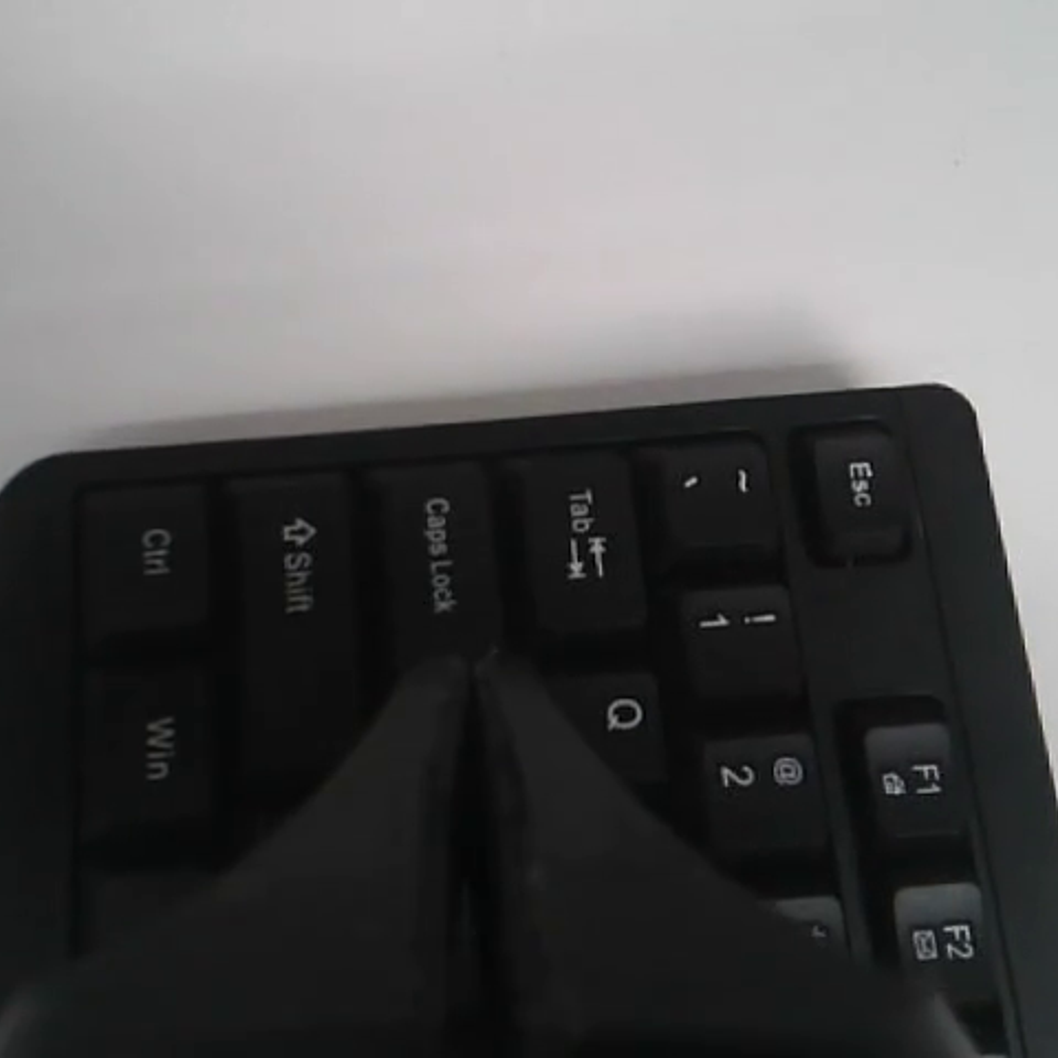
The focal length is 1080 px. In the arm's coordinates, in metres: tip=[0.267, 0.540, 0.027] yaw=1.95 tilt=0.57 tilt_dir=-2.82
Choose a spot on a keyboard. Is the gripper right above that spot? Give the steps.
Keyboard: at (754, 594)
Going straight down, the gripper lands at: (453, 775)
Offset right in the picture: about 0.037 m
Offset up in the picture: about 0.024 m
Picture right, in the arm's axes = (cos(yaw), sin(yaw)) = (cos(1.95), sin(1.95)) = (-0.370, 0.929)
Picture up, in the arm's axes = (-sin(yaw), cos(yaw)) = (-0.929, -0.370)
Move = offset right * picture right + offset up * picture up = 0.037 * (-0.370, 0.929) + 0.024 * (-0.929, -0.370) = (-0.036, 0.025) m
Goal = tip + move = (0.267, 0.540) + (-0.036, 0.025) = (0.231, 0.565) m
Length of the move = sqrt((-0.036)^2 + 0.025^2) = 0.044 m
Lined up (within 0.02 m)? 0.044 >= 0.02, so no
